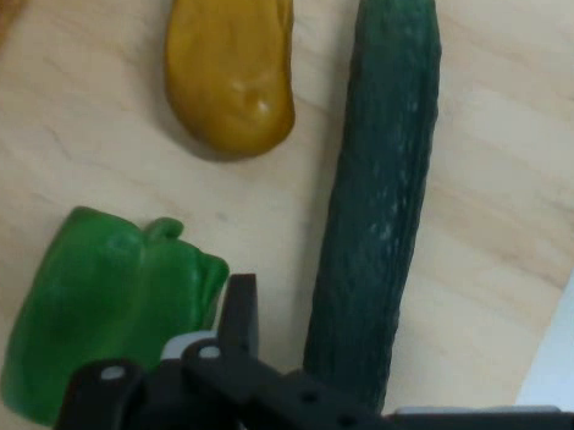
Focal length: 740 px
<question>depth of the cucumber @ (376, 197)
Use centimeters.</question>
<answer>29 cm</answer>
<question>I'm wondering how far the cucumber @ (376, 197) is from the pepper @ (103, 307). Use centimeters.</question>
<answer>11 cm</answer>
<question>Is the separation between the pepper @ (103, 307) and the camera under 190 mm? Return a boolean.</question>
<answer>false</answer>
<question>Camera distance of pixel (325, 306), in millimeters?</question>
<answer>285 mm</answer>
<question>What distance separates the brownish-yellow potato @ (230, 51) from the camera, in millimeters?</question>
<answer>291 mm</answer>
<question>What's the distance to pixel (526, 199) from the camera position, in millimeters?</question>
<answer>334 mm</answer>
